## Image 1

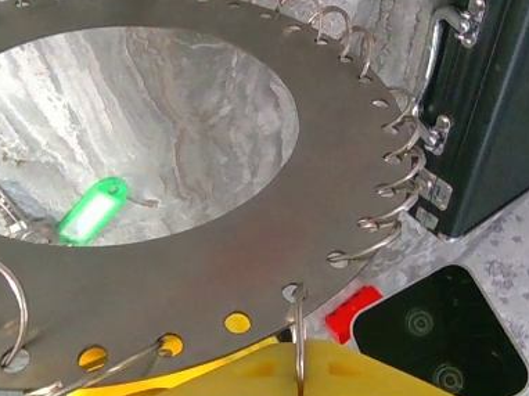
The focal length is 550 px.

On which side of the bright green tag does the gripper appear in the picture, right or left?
right

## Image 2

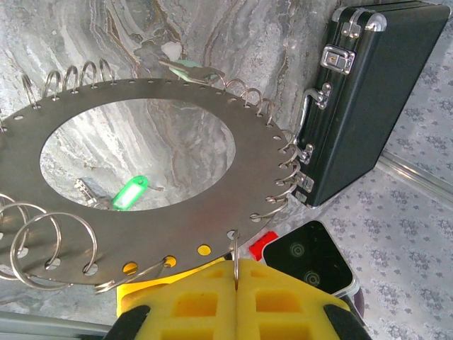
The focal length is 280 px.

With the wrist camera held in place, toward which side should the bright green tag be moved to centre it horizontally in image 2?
right

